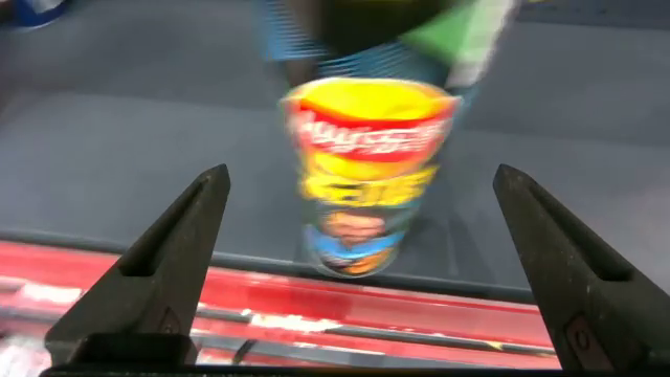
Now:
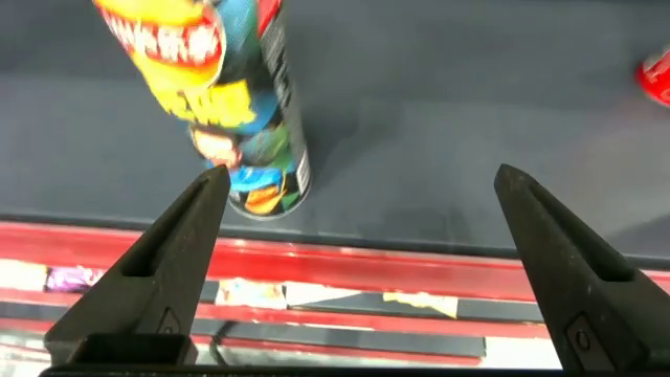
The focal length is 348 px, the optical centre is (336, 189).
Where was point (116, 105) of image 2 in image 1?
[193, 126]
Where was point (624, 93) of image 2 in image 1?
out of view
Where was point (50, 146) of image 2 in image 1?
[128, 168]
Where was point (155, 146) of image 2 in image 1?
[236, 172]
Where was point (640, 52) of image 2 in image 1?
out of view
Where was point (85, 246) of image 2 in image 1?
hidden
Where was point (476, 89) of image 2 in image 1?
[571, 123]
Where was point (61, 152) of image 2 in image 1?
[139, 176]
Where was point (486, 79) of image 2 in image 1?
[579, 112]
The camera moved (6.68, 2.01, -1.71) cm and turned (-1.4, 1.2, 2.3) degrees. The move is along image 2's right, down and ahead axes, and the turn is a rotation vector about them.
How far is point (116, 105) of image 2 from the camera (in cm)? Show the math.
In image 1: (193, 126)
Lens distortion: small
With the camera's turn undone = (193, 126) rotated by (1.4, -1.2, -2.3) degrees = (181, 123)
Disparity in x = 181 - 116 = 65 px
Pixels from centre = 181 - 336 = -155 px
Depth = (focal length * move right - pixels from centre * move ahead) / disparity = (348 * 6.68 - (-155) * (-1.71)) / 65 = (2324.64 - 265.05) / 65 = 2059.59 / 65 = 31.7 cm
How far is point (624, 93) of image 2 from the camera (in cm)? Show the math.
In image 1: out of view, so can't triangulate
Depth: about 33.0 cm
